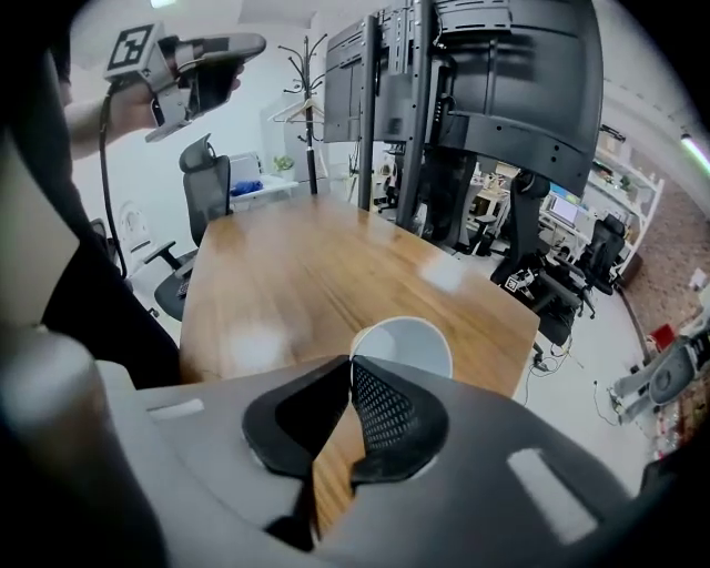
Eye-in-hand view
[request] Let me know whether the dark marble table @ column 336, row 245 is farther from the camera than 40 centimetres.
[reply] Can't see any dark marble table.
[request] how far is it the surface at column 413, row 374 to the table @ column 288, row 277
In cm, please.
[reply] 27.1
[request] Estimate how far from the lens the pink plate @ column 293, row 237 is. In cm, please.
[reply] No pink plate visible.
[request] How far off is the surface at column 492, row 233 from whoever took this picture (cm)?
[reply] 148.8
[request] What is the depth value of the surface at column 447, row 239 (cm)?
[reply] 85.2
